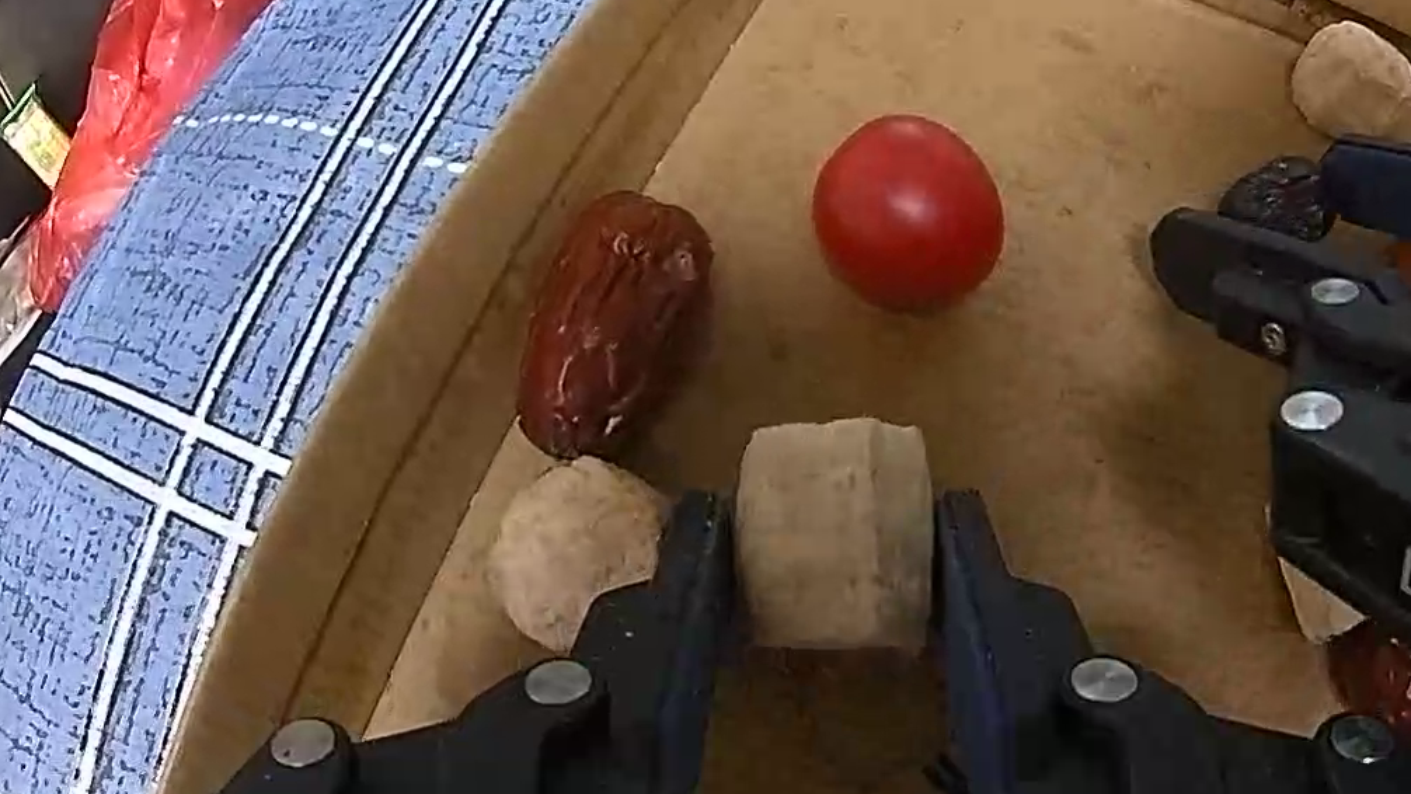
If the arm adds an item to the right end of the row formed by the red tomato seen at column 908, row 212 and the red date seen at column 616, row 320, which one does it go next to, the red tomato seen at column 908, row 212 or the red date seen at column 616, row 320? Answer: the red tomato
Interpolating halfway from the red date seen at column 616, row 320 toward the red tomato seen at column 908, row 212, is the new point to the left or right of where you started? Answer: right
